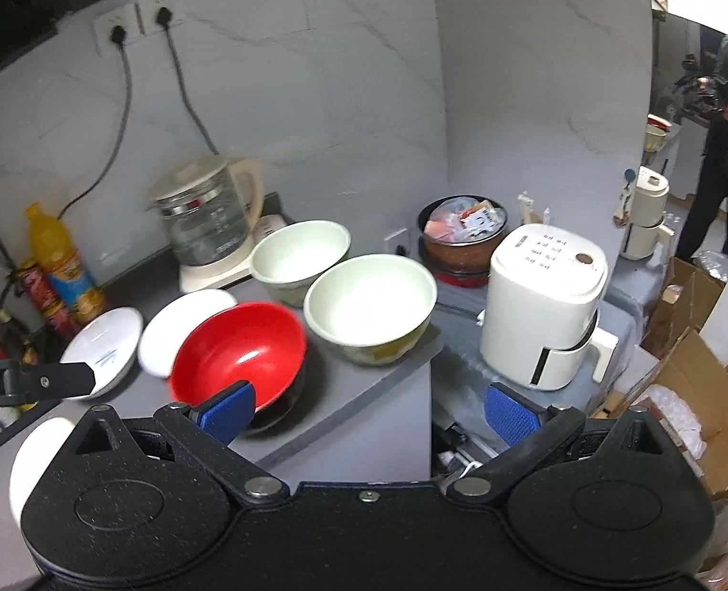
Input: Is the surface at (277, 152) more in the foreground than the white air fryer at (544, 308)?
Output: no
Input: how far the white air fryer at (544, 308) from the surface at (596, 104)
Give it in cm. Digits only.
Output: 47.5
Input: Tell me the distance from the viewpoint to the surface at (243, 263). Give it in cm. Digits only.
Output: 59.1
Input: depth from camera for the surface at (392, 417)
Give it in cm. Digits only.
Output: 49.6
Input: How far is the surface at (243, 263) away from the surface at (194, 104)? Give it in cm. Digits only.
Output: 33.5
